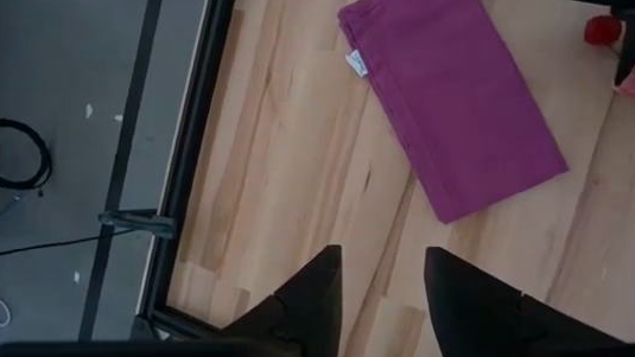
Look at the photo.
Input: How far forward along the approach axis does the purple cloth at (476,138) sit relative to the gripper's fingertips?
Output: ~10 inches.
Input: Which way must you shift to be aligned with the purple cloth at (476,138): left or right?
Output: Right.
